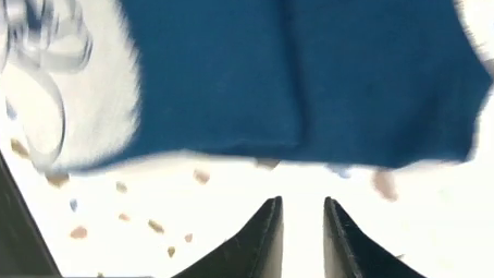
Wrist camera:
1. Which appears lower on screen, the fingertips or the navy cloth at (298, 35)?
the fingertips
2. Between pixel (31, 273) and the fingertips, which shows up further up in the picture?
the fingertips
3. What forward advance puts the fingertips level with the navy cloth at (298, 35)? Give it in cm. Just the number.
10
